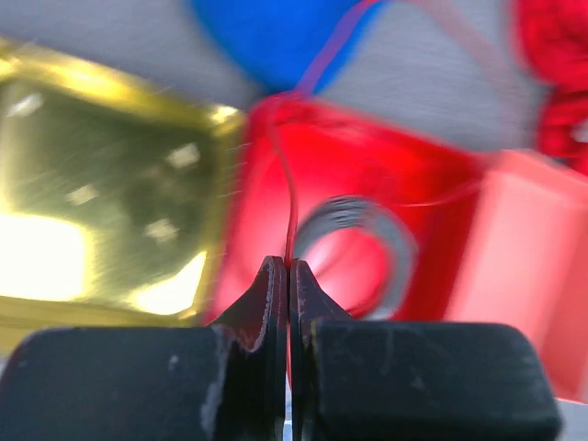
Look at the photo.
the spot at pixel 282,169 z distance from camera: 11.2 in
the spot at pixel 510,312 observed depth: 14.9 in
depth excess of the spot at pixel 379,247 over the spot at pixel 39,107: 3.4 in
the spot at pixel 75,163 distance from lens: 9.5 in
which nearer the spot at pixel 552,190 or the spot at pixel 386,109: the spot at pixel 386,109
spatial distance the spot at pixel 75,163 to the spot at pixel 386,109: 9.5 in
